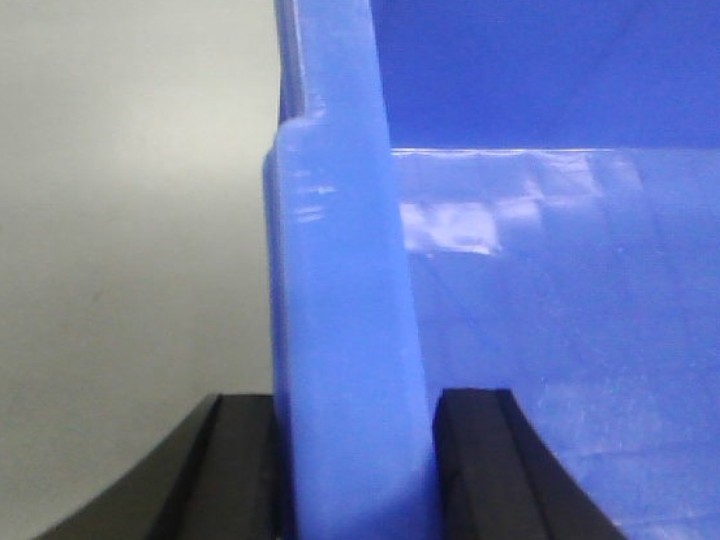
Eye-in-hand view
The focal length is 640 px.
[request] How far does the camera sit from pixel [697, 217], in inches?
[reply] ~13.6 inches
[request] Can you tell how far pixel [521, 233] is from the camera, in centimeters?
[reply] ~31.3 centimeters
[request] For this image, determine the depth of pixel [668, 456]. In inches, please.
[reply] ~11.3 inches
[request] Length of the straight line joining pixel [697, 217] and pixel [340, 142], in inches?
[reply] ~12.1 inches
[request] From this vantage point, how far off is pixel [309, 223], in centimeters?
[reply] ~9.4 centimeters
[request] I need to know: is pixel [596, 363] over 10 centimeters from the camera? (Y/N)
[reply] Y
